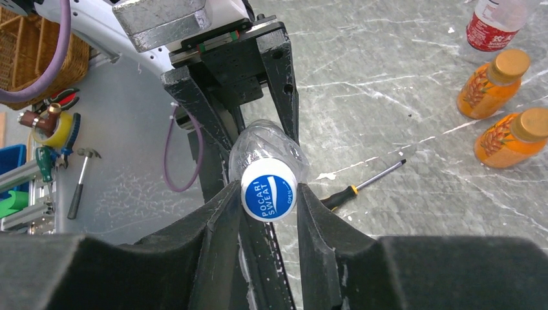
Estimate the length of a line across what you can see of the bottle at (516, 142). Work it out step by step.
True span: about 6.2 cm
Endpoints: (504, 117), (525, 159)
Apparent span = sqrt((525 - 504)^2 + (159 - 117)^2) = 47 px
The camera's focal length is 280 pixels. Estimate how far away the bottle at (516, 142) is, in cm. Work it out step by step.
Depth = focal length * true span / apparent span = 280 * 6.2 / 47 = 36.9 cm
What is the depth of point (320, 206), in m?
0.108
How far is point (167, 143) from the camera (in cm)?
62.1
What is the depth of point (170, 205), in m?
0.578
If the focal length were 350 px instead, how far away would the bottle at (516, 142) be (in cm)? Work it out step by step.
Depth = focal length * true span / apparent span = 350 * 6.2 / 47 = 46.2 cm
